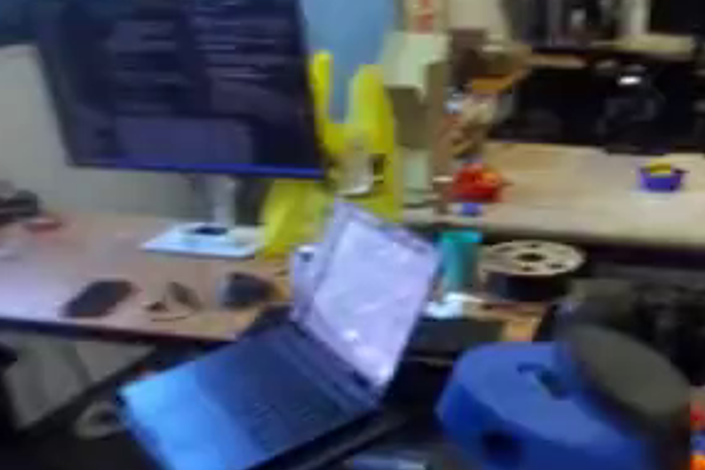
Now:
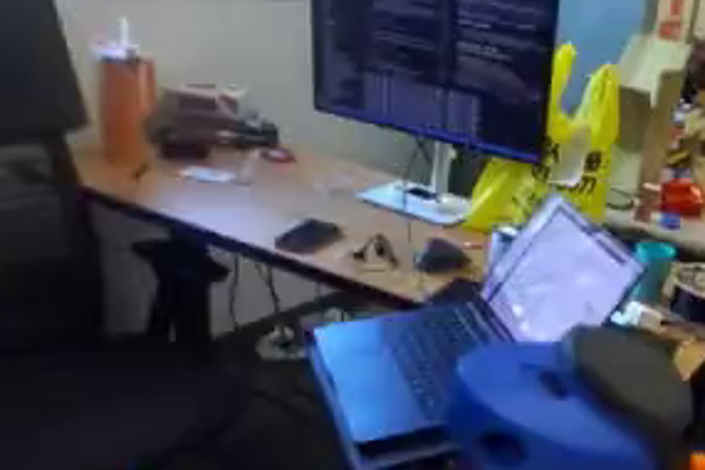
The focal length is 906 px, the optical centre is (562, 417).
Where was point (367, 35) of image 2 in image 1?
[108, 80]
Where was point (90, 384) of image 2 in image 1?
out of view
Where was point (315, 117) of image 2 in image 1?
[74, 175]
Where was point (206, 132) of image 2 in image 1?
out of view
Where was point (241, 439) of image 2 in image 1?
out of view
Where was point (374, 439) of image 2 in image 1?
out of view
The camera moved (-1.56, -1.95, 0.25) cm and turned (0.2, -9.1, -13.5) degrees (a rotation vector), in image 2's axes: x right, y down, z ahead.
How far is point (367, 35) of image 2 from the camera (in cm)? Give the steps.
Same point in image 1: (108, 80)
Lens distortion: small
With the camera's turn undone = (108, 80) rotated by (-0.2, 9.1, 13.5) degrees = (359, 27)
Disparity in x = 359 − 367 = -8 px, too small to triangulate
Depth ≈ 194.1 cm
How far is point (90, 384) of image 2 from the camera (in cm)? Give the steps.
Same point in image 1: out of view, so can't triangulate
Depth ≈ 181.6 cm
